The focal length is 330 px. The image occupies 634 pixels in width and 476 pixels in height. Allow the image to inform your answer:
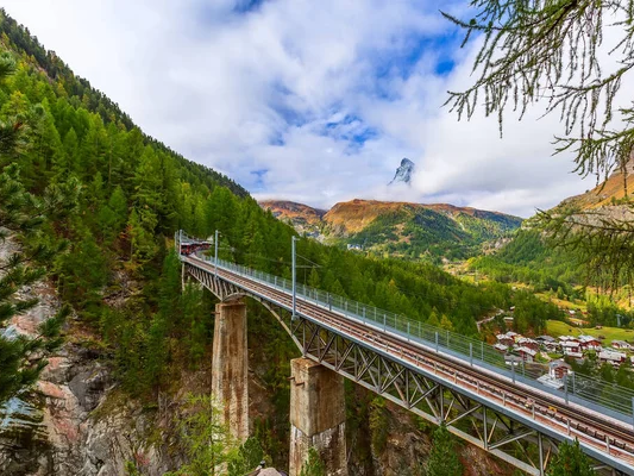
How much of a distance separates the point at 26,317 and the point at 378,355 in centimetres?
3165

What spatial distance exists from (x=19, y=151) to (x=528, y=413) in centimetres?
1629

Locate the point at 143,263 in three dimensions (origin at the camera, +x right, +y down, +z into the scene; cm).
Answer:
(-2065, 305, 3988)

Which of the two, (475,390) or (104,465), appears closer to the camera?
(475,390)

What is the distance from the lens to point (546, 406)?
38.2ft

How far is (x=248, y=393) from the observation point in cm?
3371

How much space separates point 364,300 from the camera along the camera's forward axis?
150 ft

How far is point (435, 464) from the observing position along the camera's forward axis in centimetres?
1738

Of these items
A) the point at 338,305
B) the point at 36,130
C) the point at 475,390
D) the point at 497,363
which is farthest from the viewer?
the point at 338,305

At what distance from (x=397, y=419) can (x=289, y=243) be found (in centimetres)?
2849

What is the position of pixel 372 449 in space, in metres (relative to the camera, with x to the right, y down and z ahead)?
(6.29, 23.60, 36.34)

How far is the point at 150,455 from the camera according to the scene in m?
30.8

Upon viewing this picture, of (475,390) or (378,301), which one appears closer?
(475,390)

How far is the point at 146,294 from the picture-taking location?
38.3 meters

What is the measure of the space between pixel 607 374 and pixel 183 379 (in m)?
58.8

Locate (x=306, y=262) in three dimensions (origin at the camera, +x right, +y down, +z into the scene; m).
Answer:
(-1.55, 3.70, 49.69)

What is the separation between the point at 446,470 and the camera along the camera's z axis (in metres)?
16.9

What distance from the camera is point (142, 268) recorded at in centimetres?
3956

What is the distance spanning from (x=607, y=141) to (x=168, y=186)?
52778 mm

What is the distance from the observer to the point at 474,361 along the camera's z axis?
51.1 ft

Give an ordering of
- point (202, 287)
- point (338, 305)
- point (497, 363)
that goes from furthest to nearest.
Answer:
1. point (202, 287)
2. point (338, 305)
3. point (497, 363)

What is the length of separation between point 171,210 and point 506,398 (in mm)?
46908

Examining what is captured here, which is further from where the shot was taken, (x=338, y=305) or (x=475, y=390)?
(x=338, y=305)
